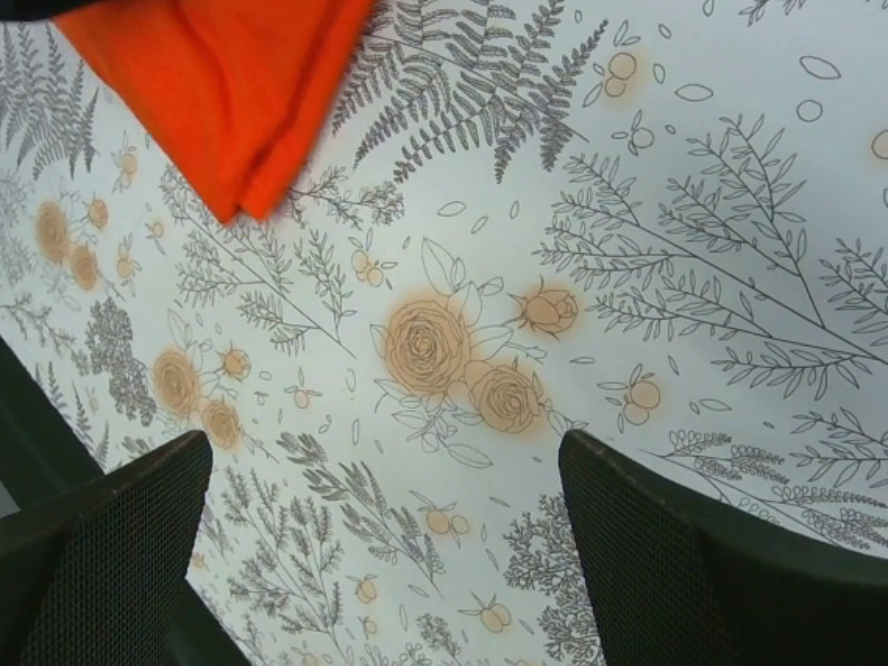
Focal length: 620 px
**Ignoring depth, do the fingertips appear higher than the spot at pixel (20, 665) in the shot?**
Yes.

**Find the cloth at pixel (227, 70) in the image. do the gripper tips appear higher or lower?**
In the image, the gripper tips appear lower than the cloth at pixel (227, 70).

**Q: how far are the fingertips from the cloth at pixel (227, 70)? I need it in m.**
It's 0.203 meters.

